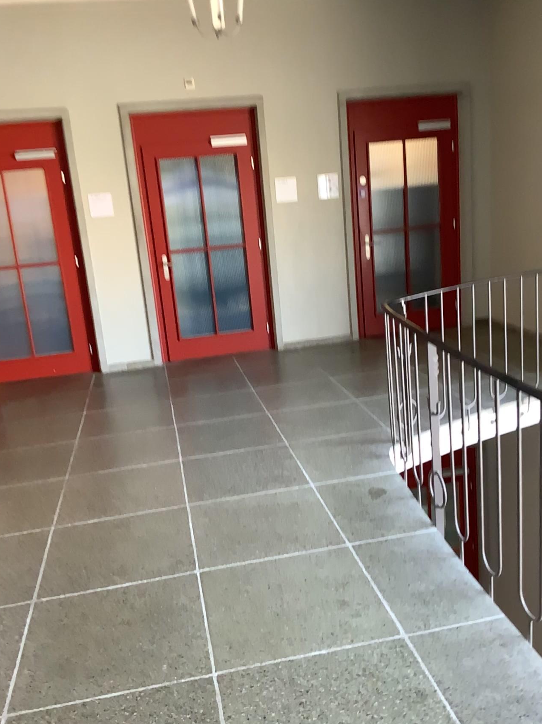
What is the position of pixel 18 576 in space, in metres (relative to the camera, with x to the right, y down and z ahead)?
(-1.13, 0.96, 3.07)

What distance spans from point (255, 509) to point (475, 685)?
5.16 feet

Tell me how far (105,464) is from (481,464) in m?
2.54

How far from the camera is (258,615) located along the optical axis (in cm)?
264

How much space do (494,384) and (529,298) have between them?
260cm

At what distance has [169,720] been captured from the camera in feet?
7.02

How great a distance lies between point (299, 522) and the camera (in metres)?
3.37

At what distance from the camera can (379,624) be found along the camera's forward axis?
8.26 ft

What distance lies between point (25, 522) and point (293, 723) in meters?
2.06

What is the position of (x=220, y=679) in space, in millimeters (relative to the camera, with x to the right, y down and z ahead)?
(-171, 1064, 2300)

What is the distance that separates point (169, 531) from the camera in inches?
132

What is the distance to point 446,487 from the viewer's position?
3.03m

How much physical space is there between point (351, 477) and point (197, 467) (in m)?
0.95

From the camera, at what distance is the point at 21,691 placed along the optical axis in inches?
91.7

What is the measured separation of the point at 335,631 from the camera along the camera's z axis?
250 cm

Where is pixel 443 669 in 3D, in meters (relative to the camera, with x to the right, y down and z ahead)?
(0.57, 1.02, 2.26)

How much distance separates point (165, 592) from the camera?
2.84 m
